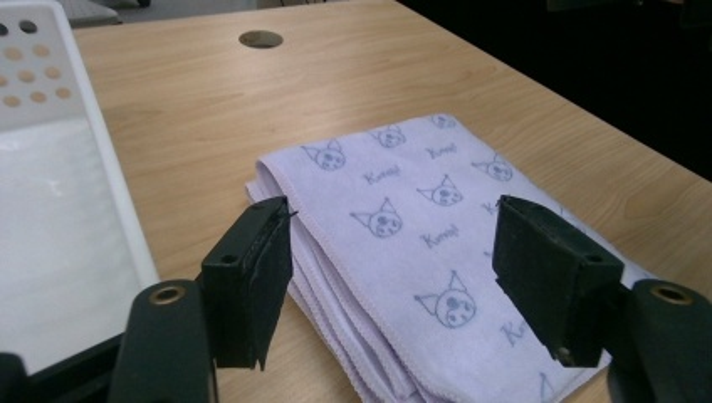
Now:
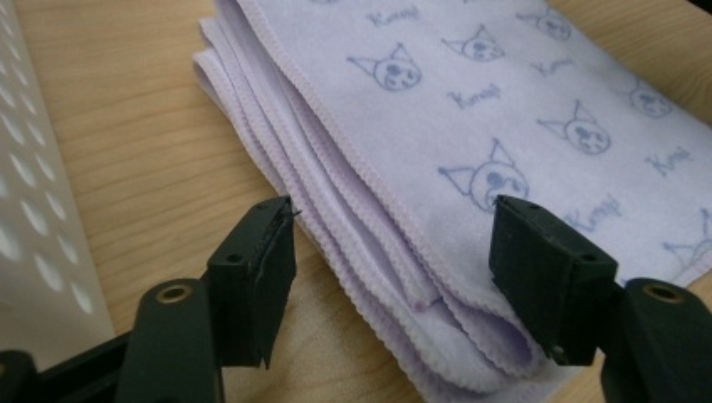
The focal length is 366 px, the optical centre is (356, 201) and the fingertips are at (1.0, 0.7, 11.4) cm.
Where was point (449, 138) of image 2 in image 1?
[421, 272]
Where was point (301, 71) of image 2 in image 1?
[319, 227]
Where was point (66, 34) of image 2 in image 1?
[152, 194]
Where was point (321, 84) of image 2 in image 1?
[333, 237]
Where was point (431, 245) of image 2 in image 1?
[409, 354]
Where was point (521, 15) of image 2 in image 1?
[475, 163]
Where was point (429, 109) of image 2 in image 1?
[407, 250]
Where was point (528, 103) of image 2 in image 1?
[478, 238]
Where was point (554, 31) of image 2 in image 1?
[500, 174]
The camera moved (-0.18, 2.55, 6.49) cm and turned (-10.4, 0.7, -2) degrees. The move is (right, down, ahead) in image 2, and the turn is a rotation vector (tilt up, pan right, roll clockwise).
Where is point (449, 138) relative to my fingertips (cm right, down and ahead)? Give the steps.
Match in image 1: (421, 272)
Lens distortion: small
Without the rotation = (421, 272) rotated by (10.4, -0.7, 2) degrees = (414, 207)
Disparity in y = 207 - 138 = 69 px
Pixels from centre = 207 - 201 = 6 px
Depth = (focal length * move down - pixels from centre * move ahead) / disparity = (366 * 2.55 - 6 * 6.49) / 69 = (933.3 - 38.94) / 69 = 894.36 / 69 = 13.0 cm
Right of the camera = (x - centre x) * depth / focal length = (449 - 356) * 13.0 / 366 = 3.3 cm
Down from the camera = (y - centre y) * depth / focal length = (138 - 201) * 13.0 / 366 = -2.2 cm
Offset = (right, down, depth) - fingertips = (3.3, -2.2, 13.0) - (1.0, 0.7, 11.4) = (2.3, -2.9, 1.6) cm
Between the fingers? no
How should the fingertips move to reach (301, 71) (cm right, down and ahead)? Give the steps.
Match in image 1: (319, 227)
Lens distortion: small
Without the rotation = (319, 227) rotated by (10.4, -0.7, 2) degrees = (315, 159)
Disparity in y = 159 - 71 = 88 px
Pixels from centre = 159 - 201 = -42 px
Depth = (focal length * move down - pixels from centre * move ahead) / disparity = (366 * 2.55 - (-42) * 6.49) / 88 = (933.3 - (-272.58)) / 88 = 1205.88 / 88 = 13.7 cm
Right of the camera = (x - centre x) * depth / focal length = (301 - 356) * 13.7 / 366 = -2.1 cm
Down from the camera = (y - centre y) * depth / focal length = (71 - 201) * 13.7 / 366 = -4.9 cm
Offset = (right, down, depth) - fingertips = (-2.1, -4.9, 13.7) - (1.0, 0.7, 11.4) = (-3.1, -5.6, 2.3) cm
Between the fingers? no
